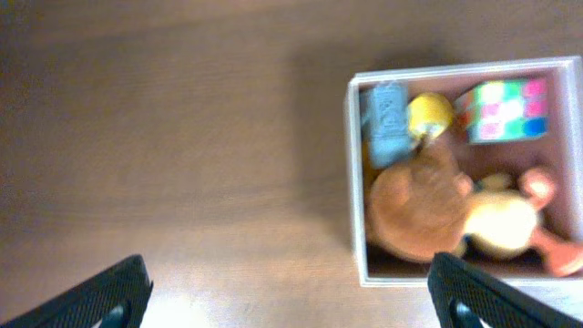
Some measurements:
Measured against the claw, the container @ (x=556, y=150) lies right.
To line up with the multicoloured puzzle cube @ (x=501, y=108), the gripper must shift right.
The container @ (x=556, y=150) lies ahead of the gripper tips, along the gripper axis, by 18.3 centimetres.
